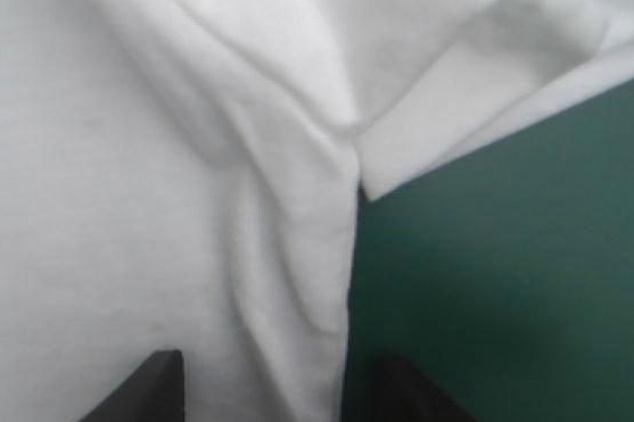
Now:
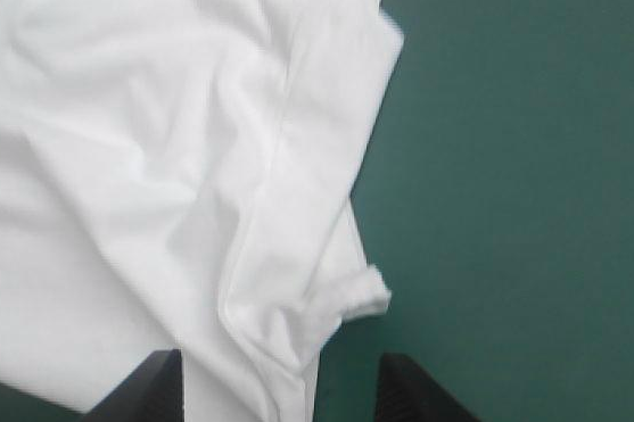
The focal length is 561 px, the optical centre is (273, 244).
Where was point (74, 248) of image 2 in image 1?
out of view
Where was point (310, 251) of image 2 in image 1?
out of view
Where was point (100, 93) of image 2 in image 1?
out of view
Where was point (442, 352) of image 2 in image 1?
out of view
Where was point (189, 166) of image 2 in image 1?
out of view
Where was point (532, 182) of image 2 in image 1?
out of view
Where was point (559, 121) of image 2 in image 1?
out of view
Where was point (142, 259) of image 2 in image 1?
out of view
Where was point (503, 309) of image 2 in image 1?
out of view
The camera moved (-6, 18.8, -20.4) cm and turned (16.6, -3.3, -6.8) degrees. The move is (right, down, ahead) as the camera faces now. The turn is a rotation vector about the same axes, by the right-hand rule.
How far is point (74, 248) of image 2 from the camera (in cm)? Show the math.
Same point in image 1: out of view, so can't triangulate
Depth by eye: about 32.9 cm
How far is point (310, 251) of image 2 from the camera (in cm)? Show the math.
Same point in image 1: out of view, so can't triangulate
Depth by eye: about 30.8 cm
